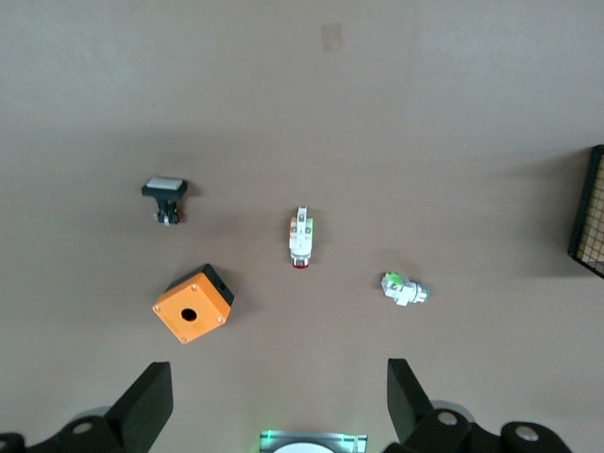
| side offset the orange box at column 193, row 306 (meters; count right as positive) | -0.14 |
| the orange box at column 193, row 306 distance from lens (meters) | 0.49 |
